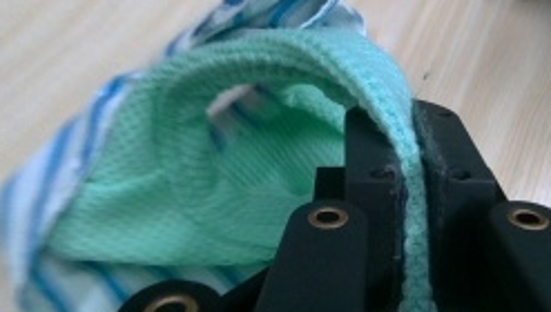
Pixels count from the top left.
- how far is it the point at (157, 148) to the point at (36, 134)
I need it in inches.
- roughly 2.7 in
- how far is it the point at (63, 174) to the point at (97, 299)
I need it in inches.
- roughly 1.4 in
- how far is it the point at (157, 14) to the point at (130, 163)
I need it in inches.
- roughly 3.7 in
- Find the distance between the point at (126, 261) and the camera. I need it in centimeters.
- roughly 13.6 cm
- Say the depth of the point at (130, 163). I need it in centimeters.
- roughly 13.9 cm
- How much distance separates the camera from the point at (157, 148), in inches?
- roughly 5.4 in
